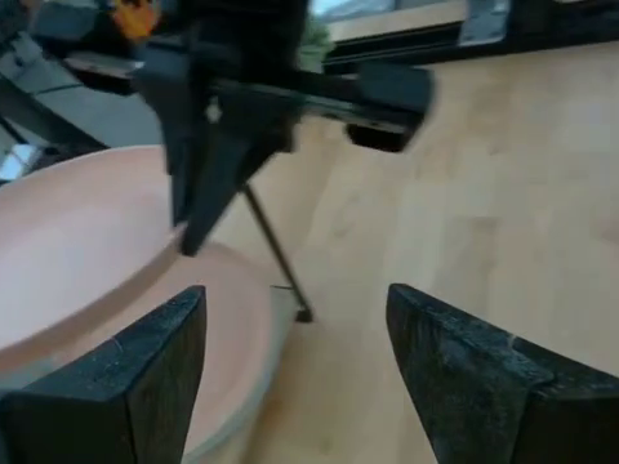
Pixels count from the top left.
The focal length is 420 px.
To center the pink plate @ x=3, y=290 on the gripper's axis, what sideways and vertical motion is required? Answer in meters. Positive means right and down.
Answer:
(-0.149, 0.048)
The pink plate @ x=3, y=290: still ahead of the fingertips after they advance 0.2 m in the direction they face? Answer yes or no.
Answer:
no
